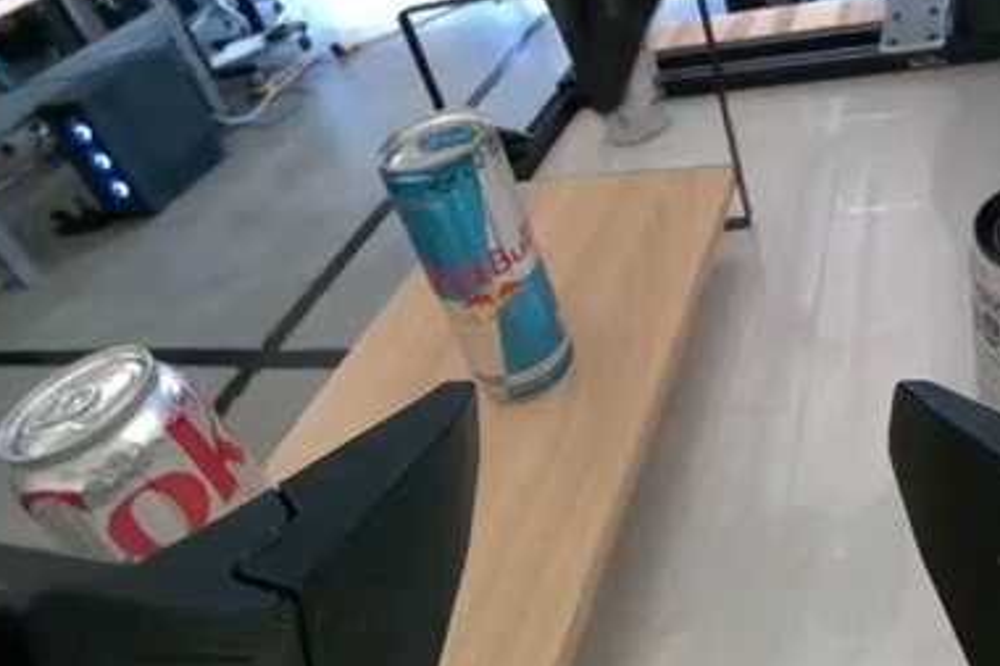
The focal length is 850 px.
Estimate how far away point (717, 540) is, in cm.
38.9
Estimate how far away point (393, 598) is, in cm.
7.7
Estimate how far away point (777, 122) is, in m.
0.684
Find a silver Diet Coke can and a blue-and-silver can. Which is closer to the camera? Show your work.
Silver Diet Coke can: at (132, 464), depth ≈ 29.6 cm
Blue-and-silver can: at (448, 175), depth ≈ 35.7 cm
Comparison: 29.6 < 35.7
Closer: silver Diet Coke can
